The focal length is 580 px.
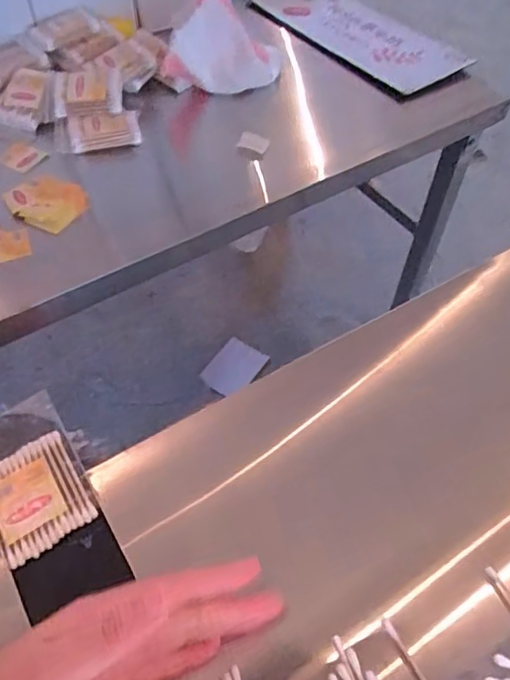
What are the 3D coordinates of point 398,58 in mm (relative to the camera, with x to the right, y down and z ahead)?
(190, -375, 756)

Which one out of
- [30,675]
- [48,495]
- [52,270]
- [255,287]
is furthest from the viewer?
[255,287]

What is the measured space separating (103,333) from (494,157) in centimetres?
107.7

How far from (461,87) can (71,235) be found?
0.525 m

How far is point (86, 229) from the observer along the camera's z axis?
1.820 feet

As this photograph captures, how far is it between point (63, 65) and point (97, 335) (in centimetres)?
49.3

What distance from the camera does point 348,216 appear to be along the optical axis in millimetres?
1372

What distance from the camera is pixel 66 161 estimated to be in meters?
0.631

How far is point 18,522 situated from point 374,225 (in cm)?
117.3

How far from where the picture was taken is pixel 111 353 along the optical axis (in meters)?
1.059

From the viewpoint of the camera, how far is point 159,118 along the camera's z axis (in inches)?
28.79

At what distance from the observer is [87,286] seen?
0.510 m

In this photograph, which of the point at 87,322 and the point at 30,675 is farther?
the point at 87,322

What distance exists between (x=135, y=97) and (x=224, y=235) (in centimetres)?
24.9

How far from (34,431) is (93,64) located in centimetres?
47.8

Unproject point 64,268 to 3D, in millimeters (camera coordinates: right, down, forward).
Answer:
(-172, -65, 519)

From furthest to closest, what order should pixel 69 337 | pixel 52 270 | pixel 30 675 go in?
pixel 69 337 → pixel 52 270 → pixel 30 675

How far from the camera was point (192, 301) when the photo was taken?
1.197 metres

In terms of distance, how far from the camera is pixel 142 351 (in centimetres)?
109.2

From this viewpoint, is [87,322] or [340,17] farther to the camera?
[87,322]

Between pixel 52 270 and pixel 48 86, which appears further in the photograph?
pixel 48 86

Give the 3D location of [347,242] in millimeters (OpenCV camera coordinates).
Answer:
(227, -242, 1412)

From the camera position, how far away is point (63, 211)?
0.564 metres
